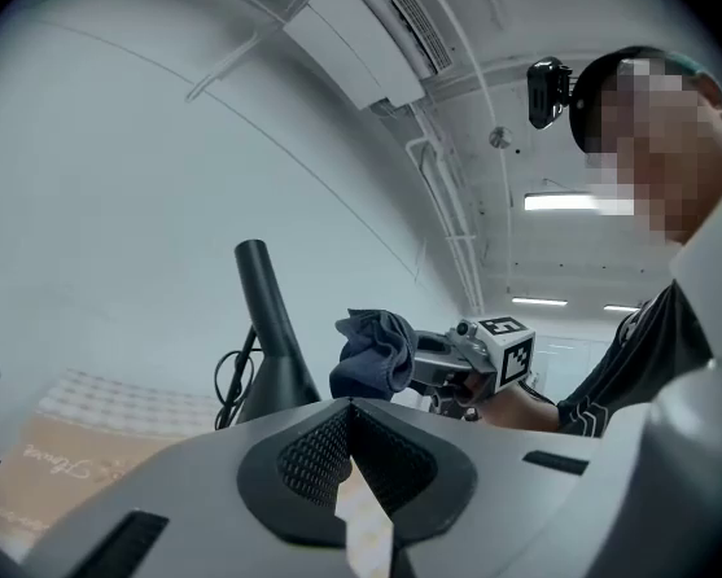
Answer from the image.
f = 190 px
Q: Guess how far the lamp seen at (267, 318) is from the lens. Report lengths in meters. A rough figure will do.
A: The depth is 0.22 meters.
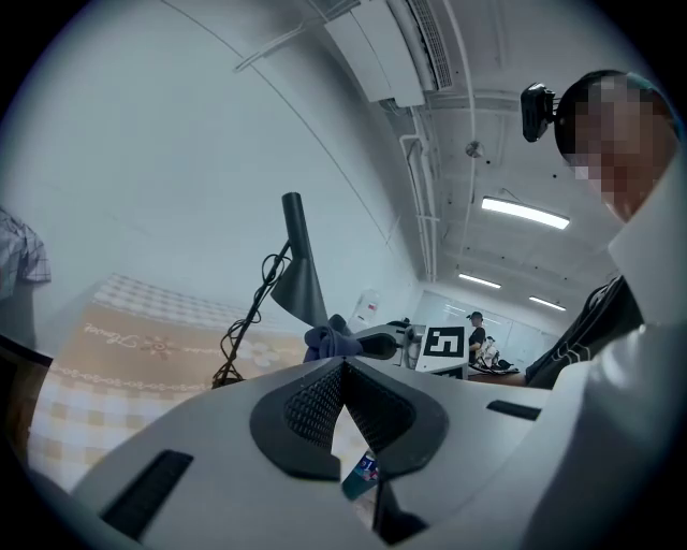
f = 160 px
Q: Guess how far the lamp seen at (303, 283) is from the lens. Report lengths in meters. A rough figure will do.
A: The depth is 0.32 meters.
